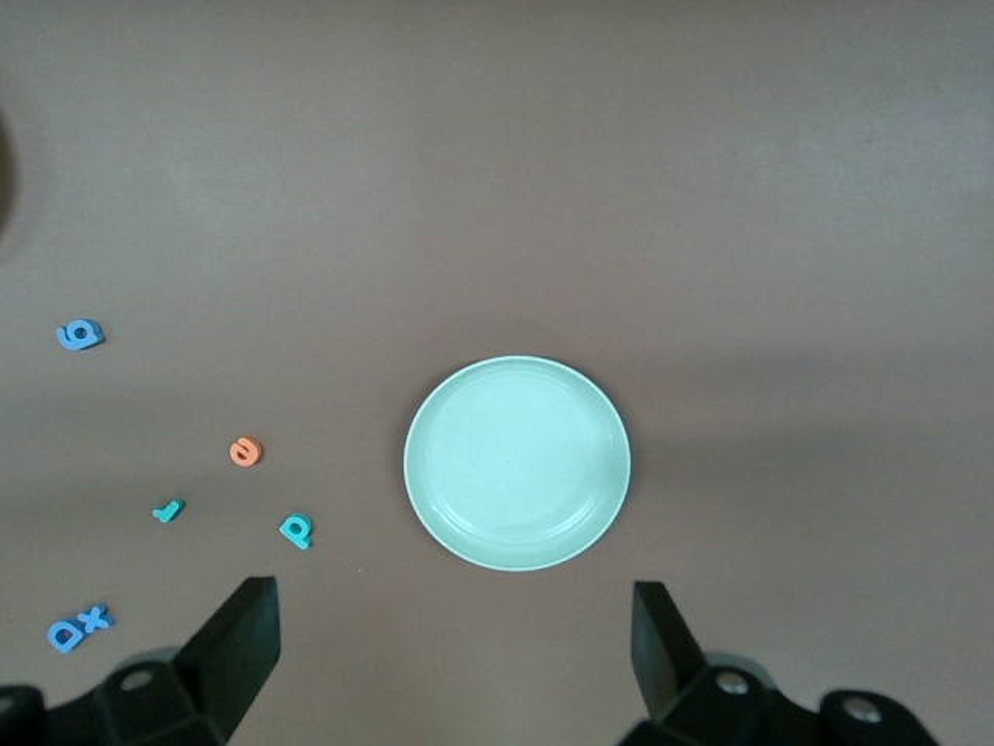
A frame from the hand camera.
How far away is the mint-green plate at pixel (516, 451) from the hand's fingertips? about 0.383 m
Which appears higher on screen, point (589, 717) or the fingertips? the fingertips
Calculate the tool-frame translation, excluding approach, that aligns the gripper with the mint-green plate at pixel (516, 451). 0.028 m right, 0.053 m down
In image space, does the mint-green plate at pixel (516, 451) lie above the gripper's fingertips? yes
